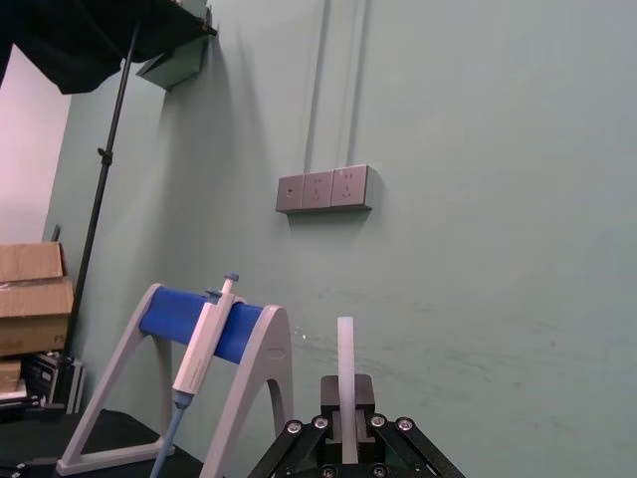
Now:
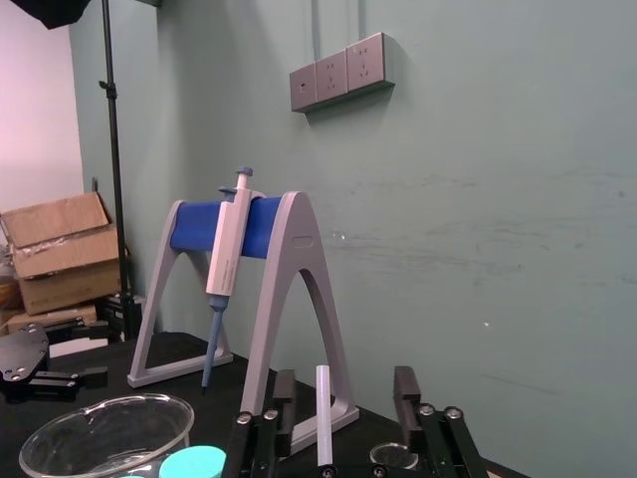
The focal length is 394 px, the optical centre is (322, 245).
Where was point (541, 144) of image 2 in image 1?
[491, 288]
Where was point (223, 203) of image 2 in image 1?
[206, 304]
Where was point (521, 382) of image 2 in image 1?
out of view
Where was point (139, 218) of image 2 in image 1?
[97, 276]
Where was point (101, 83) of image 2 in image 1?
[99, 150]
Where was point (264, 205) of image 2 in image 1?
[244, 311]
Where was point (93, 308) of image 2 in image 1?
[17, 364]
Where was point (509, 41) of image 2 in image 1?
[470, 197]
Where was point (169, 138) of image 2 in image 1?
[149, 207]
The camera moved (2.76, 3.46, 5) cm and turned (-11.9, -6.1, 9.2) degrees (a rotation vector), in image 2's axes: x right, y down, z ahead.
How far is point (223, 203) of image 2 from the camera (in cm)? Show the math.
Match in image 1: (206, 304)
Lens distortion: small
Corrected for the turn = (206, 304) rotated by (11.9, 6.1, -9.2) degrees = (256, 235)
Disparity in x = 256 - 223 = 33 px
Pixels from centre = 256 - 322 = -66 px
Depth = (focal length × move right - pixels from centre × move ahead) / disparity = (394 × 2.76 - (-66) × 5) / 33 = (1087.44 - (-330)) / 33 = 1417.44 / 33 = 43.0 cm
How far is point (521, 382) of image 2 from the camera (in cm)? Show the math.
Match in image 1: out of view, so can't triangulate
Depth by eye ≈ 61.3 cm
